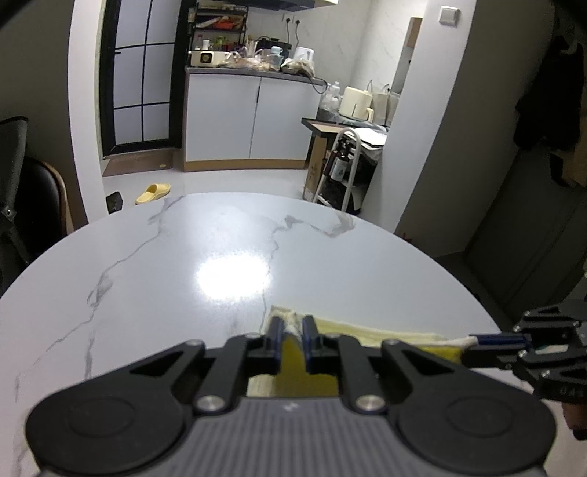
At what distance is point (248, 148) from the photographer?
190.5 cm

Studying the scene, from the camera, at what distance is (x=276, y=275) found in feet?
0.86

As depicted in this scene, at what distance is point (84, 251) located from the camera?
0.754 feet

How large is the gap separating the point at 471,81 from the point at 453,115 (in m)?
0.18

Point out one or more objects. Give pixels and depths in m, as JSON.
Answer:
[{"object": "kitchen counter", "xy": [253, 72], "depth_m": 1.483}, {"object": "table", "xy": [147, 279], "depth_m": 0.226}]

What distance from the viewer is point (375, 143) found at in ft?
3.71

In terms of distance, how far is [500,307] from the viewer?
4.663 ft

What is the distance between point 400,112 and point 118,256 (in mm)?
1164

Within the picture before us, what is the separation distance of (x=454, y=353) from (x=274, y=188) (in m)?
1.84

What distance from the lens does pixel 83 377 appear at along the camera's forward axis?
0.466ft

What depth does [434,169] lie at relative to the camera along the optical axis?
984 millimetres

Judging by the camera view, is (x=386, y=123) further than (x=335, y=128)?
Yes

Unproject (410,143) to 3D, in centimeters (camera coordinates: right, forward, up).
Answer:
(50.1, 97.6, 48.0)

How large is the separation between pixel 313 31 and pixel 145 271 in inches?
99.76

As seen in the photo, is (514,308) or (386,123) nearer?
(514,308)

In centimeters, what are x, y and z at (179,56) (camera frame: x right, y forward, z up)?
(-86.9, 155.9, 159.3)

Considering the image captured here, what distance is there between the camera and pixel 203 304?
220 mm

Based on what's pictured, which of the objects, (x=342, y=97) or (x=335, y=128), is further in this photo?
(x=342, y=97)
